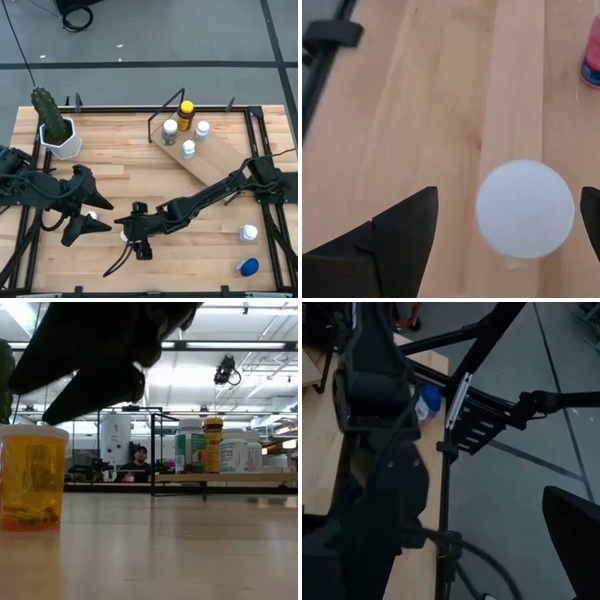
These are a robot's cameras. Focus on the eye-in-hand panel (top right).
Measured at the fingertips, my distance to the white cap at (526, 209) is 16 mm.
